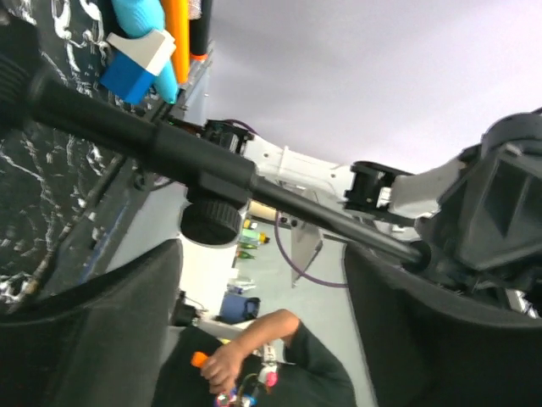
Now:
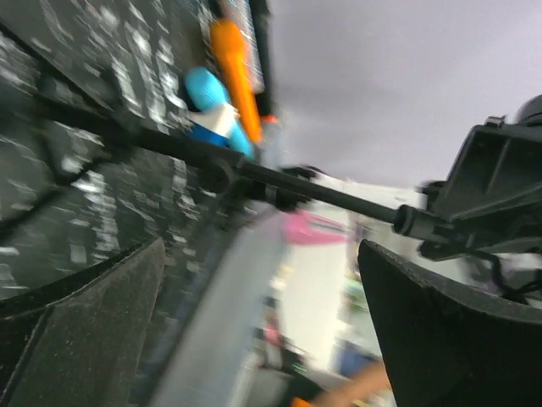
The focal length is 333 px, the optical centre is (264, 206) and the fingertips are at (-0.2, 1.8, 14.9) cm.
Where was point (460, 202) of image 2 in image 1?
[482, 247]
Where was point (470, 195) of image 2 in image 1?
[490, 237]
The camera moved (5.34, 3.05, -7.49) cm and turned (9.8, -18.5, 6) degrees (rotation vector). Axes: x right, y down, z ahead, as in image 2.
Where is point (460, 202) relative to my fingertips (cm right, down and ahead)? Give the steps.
Same point in image 1: (482, 247)
Lens distortion: small
With the camera's turn undone = (482, 247) rotated by (-9.8, 18.5, -6) degrees = (709, 293)
Shift in x = 709 − 460 = 249 px
Pixels from centre = 709 − 264 = 445 px
Depth = (focal length × move right − pixels from centre × move ahead) ÷ shift = (333 × 5.34 − 445 × (-7.49)) ÷ 249 = (1778.22 − (-3333.05)) ÷ 249 = 5111.27 ÷ 249 = 20.5 cm
Right of the camera = (x − centre x) × depth ÷ focal length = (460 − 264) × 20.5 ÷ 333 = 12.1 cm
Down from the camera = (y − centre y) × depth ÷ focal length = (202 − 206) × 20.5 ÷ 333 = -0.2 cm
Offset = (right, down, depth) − fingertips = (12.1, -0.2, 20.5) − (-0.2, 1.8, 14.9) = (12.3, -2.0, 5.6) cm
Between the fingers? no
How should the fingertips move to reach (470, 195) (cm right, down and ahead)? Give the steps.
Same point in image 1: (490, 237)
Lens distortion: small
With the camera's turn undone = (490, 237) rotated by (-9.8, 18.5, -6) degrees = (720, 278)
Shift in x = 720 − 470 = 250 px
Pixels from centre = 720 − 264 = 456 px
Depth = (focal length × move right − pixels from centre × move ahead) ÷ shift = (333 × 5.34 − 456 × (-7.49)) ÷ 250 = (1778.22 − (-3415.44)) ÷ 250 = 5193.66 ÷ 250 = 20.8 cm
Right of the camera = (x − centre x) × depth ÷ focal length = (470 − 264) × 20.8 ÷ 333 = 12.9 cm
Down from the camera = (y − centre y) × depth ÷ focal length = (195 − 206) × 20.8 ÷ 333 = -0.7 cm
Offset = (right, down, depth) − fingertips = (12.9, -0.7, 20.8) − (-0.2, 1.8, 14.9) = (13.1, -2.5, 5.9) cm
Between the fingers? no
